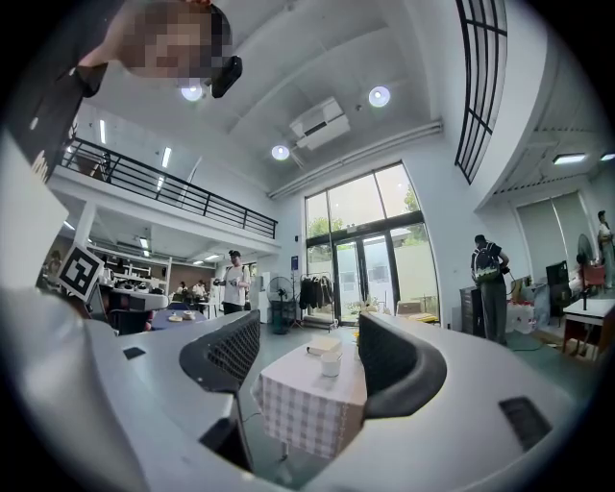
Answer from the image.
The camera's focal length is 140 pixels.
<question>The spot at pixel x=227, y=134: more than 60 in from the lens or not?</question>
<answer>yes</answer>
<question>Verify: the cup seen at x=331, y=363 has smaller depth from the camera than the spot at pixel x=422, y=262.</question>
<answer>yes</answer>
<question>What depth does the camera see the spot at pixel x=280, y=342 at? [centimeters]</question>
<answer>Roughly 253.1 cm.</answer>
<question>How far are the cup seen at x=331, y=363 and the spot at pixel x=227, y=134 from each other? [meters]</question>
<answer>Best guess: 5.991 m.</answer>
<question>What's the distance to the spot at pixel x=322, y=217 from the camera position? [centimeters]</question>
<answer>I'd estimate 457.7 cm.</answer>
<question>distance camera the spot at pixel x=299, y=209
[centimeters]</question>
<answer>Roughly 488.9 cm.</answer>
